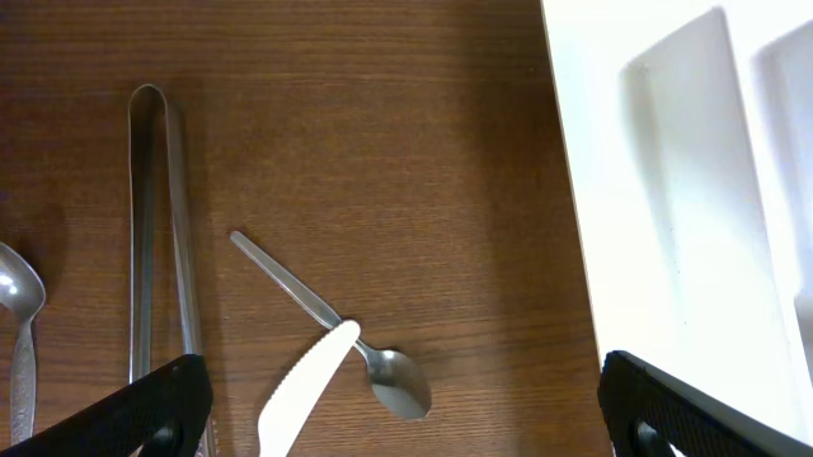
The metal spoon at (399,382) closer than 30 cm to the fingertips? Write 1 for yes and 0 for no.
1

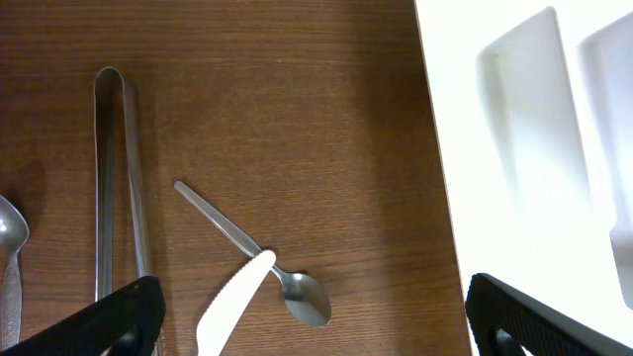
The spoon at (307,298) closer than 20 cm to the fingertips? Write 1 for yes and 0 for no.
1

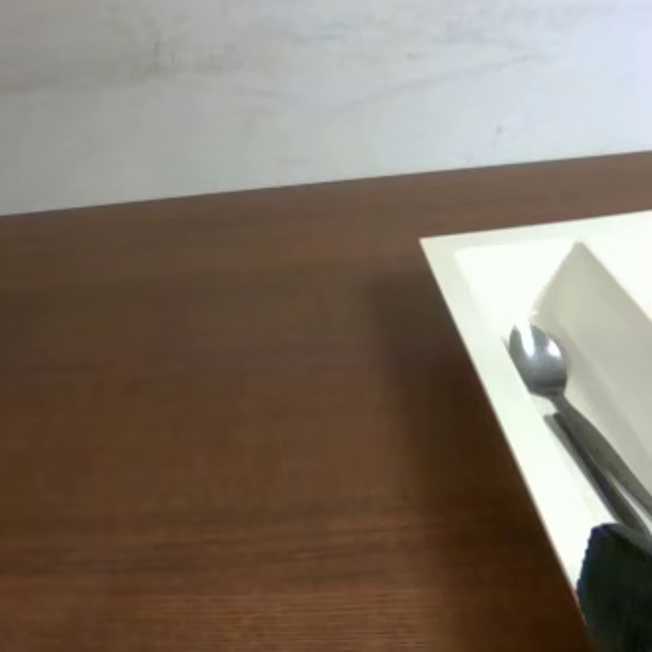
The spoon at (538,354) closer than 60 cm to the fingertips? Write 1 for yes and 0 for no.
1

